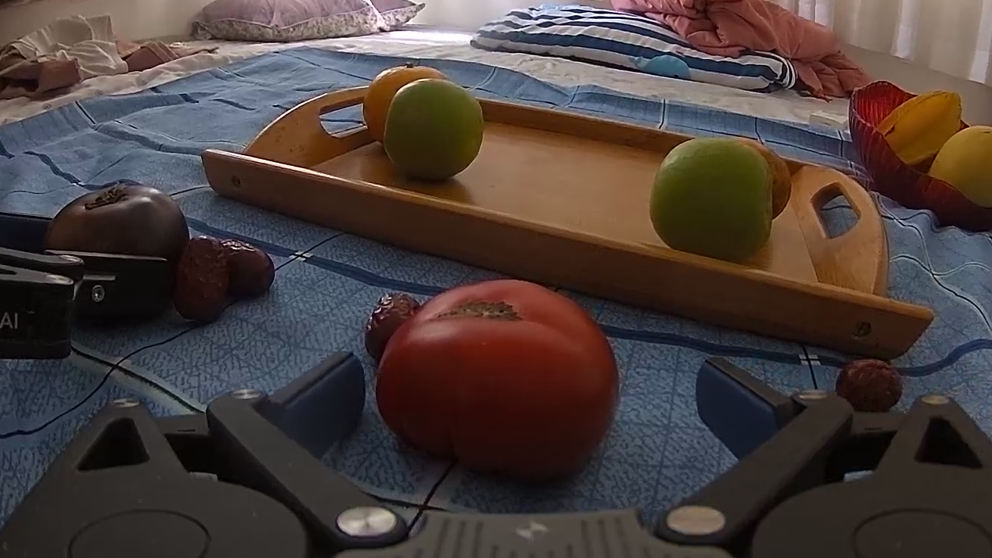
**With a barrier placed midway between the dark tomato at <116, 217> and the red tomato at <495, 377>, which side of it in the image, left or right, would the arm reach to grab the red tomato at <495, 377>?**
Right

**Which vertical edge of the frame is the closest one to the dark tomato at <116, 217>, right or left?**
Left

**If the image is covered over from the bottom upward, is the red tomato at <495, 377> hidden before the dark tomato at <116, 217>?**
Yes

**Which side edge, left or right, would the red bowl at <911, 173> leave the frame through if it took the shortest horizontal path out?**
Right

